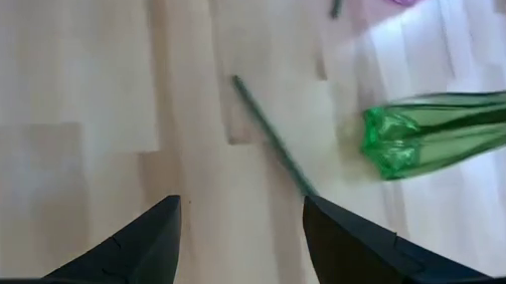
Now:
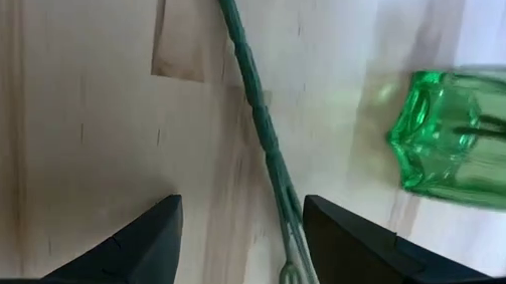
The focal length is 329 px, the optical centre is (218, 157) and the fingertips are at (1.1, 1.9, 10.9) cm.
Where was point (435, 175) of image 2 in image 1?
[401, 165]
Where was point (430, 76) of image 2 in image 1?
[373, 111]
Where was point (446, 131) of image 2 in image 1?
[394, 138]
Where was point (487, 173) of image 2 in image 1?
[436, 153]
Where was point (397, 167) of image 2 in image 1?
[374, 167]
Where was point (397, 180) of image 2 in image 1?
[378, 175]
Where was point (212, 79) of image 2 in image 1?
[255, 141]
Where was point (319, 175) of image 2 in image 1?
[326, 180]
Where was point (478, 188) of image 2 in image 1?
[434, 162]
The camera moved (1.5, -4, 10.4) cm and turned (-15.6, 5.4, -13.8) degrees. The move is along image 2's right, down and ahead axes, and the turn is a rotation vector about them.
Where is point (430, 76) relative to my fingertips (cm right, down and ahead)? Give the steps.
Match in image 1: (373, 111)
Lens distortion: small
Without the rotation = (373, 111) rotated by (15.6, -5.4, 13.8) degrees = (362, 55)
Shift in x = 362 - 430 = -68 px
Pixels from centre = 362 - 218 = 144 px
Depth = (focal length × move right - pixels from centre × move ahead) / shift = (329 × 1.5 - 144 × 10.4) / (-68) = (493.5 - 1497.6) / (-68) = -1004.1 / (-68) = 14.8 cm
Right of the camera = (x - centre x) × depth / focal length = (430 - 218) × 14.8 / 329 = 9.5 cm
Down from the camera = (y - centre y) × depth / focal length = (76 - 157) × 14.8 / 329 = -3.6 cm
Offset = (right, down, depth) - fingertips = (9.5, -3.6, 14.8) - (1.1, 1.9, 10.9) = (8.4, -5.5, 3.9) cm
Between the fingers? no
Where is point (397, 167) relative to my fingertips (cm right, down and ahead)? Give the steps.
Match in image 1: (374, 167)
Lens distortion: small
Without the rotation = (374, 167) rotated by (15.6, -5.4, 13.8) degrees = (344, 111)
Shift in y = 111 - 167 = -56 px
Pixels from centre = 111 - 157 = -46 px
Depth = (focal length × move down - pixels from centre × move ahead) / shift = (329 × (-4) - (-46) × 10.4) / (-56) = (-1316 - (-478.4)) / (-56) = -837.6 / (-56) = 15.0 cm
Right of the camera = (x - centre x) × depth / focal length = (397 - 218) × 15.0 / 329 = 8.2 cm
Down from the camera = (y - centre y) × depth / focal length = (167 - 157) × 15.0 / 329 = 0.5 cm
Offset = (right, down, depth) - fingertips = (8.2, 0.5, 15.0) - (1.1, 1.9, 10.9) = (7.1, -1.4, 4.1) cm
Between the fingers? no
